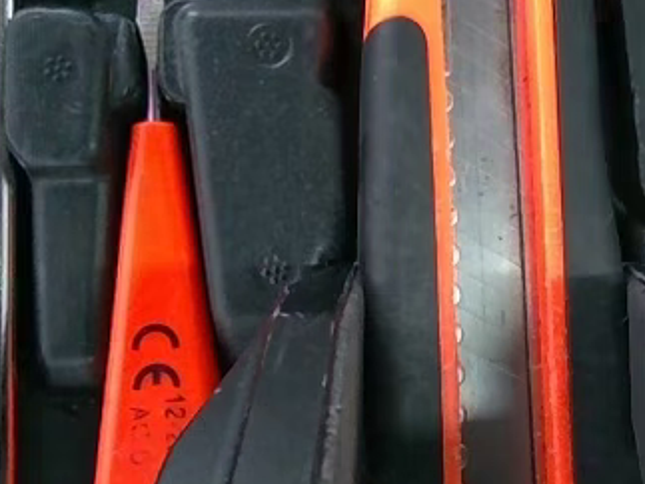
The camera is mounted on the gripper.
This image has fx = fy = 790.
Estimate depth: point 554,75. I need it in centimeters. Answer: 9.2 cm
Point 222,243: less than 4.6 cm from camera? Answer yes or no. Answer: no
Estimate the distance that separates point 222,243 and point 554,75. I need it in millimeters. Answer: 46 mm
